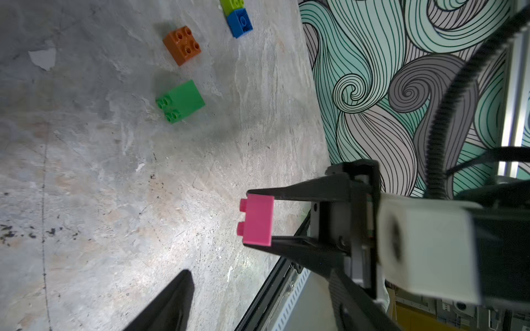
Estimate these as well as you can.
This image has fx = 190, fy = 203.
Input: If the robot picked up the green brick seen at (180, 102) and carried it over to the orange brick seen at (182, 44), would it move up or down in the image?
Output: Up
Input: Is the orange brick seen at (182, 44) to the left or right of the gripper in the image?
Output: Left
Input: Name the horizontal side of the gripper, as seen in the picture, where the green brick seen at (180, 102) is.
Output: Left
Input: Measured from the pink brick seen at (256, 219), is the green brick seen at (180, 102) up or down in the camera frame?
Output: Up
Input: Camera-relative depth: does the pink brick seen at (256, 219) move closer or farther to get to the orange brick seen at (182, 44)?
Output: Farther
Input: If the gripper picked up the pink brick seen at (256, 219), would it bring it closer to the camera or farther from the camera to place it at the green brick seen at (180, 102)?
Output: Farther
